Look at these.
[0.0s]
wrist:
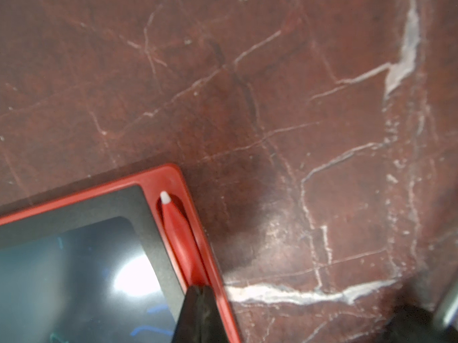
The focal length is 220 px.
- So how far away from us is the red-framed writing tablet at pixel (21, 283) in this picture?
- 9 cm.
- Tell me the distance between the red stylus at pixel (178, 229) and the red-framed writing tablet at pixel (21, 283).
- 8 cm.
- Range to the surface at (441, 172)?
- 9 cm.
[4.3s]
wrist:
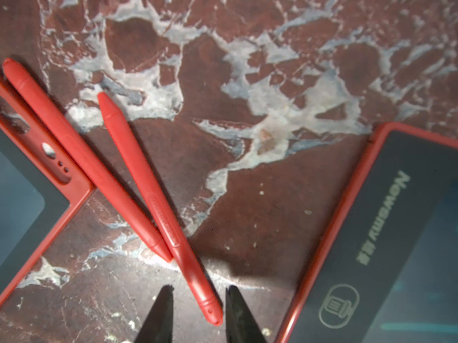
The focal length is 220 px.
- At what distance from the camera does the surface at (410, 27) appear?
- 9 cm.
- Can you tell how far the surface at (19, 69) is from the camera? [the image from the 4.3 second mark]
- 9 cm.
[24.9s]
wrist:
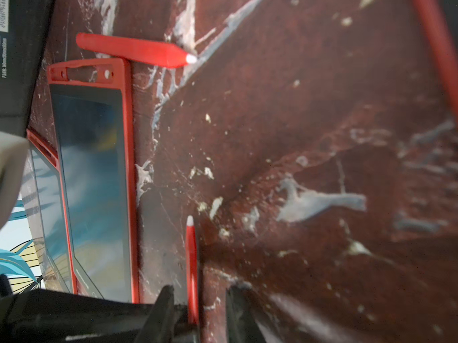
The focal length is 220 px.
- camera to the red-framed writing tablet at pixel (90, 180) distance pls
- 17 cm.
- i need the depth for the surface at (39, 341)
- 9 cm.
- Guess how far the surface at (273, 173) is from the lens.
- 8 cm.
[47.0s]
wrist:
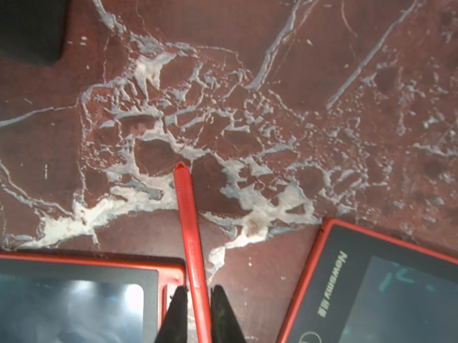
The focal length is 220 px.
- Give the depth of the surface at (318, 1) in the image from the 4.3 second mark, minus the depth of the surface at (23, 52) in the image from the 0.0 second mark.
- 2 cm.
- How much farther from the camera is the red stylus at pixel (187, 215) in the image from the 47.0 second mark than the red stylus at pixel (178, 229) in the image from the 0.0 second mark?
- 4 cm.
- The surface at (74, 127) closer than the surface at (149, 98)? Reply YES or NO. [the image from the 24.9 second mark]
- NO.
